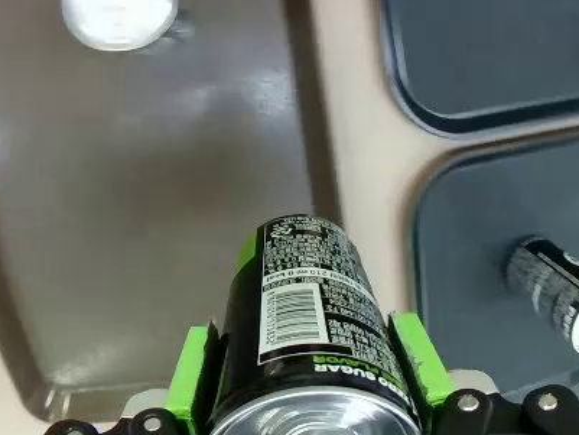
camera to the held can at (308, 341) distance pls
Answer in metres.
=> 0.111 m
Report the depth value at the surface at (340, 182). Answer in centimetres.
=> 38.6 cm
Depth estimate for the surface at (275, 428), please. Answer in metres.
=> 0.100 m
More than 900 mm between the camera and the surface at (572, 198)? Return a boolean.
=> false
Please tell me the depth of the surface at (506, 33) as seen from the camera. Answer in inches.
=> 14.3 in
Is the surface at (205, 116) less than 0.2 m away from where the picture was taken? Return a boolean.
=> false
